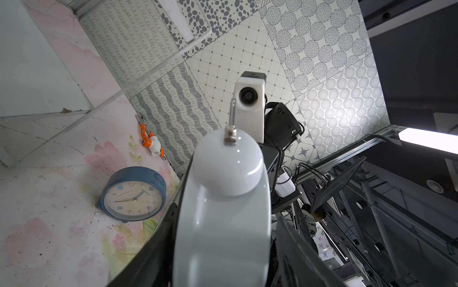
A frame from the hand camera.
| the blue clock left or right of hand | Left. |
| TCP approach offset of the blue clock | 8 inches. |
